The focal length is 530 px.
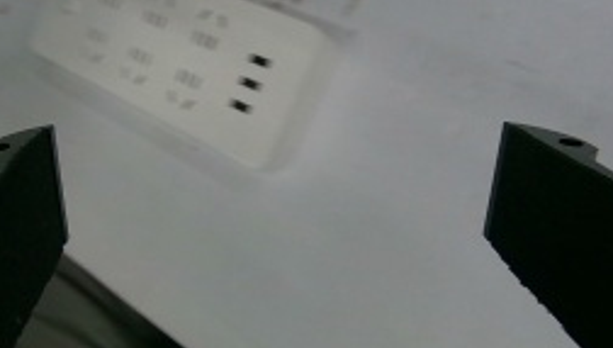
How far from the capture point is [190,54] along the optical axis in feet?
1.034

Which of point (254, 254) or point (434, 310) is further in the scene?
point (254, 254)

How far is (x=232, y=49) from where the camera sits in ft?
1.002

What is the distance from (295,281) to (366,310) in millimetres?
43

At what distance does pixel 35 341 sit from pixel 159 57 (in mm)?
378

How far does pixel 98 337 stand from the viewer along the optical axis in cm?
50.8

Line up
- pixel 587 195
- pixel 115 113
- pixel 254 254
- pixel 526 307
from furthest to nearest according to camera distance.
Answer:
1. pixel 115 113
2. pixel 254 254
3. pixel 526 307
4. pixel 587 195

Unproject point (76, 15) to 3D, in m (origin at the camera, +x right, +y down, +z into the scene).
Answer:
(-0.160, -0.111, 0.345)

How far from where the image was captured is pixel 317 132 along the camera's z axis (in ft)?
1.042

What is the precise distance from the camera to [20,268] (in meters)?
0.077

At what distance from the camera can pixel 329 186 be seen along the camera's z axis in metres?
0.314

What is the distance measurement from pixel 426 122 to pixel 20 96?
12.47 inches

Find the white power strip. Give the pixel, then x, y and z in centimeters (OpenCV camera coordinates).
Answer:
(195, 69), at (-6.7, -6.4, 31.3)

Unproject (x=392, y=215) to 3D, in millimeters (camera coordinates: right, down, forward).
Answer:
(46, 22, 302)

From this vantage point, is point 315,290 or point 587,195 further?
point 315,290

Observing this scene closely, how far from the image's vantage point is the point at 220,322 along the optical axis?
337mm

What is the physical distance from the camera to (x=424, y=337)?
0.295 metres

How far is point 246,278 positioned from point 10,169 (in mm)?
264
